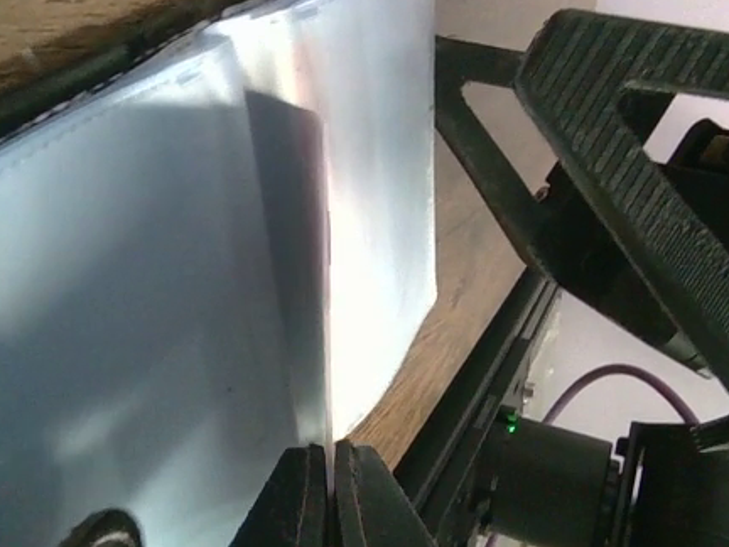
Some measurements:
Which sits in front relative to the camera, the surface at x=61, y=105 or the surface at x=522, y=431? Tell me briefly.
The closer one is the surface at x=61, y=105.
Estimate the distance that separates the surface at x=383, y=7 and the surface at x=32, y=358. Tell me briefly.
That's roughly 95mm.
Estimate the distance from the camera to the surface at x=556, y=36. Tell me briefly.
I'd say 105mm.
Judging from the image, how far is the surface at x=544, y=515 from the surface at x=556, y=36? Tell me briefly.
Approximately 279mm.
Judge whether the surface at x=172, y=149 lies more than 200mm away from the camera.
No
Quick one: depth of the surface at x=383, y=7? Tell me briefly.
Roughly 129mm.
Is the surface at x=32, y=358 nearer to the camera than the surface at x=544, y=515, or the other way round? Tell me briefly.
The surface at x=32, y=358 is the nearer one.
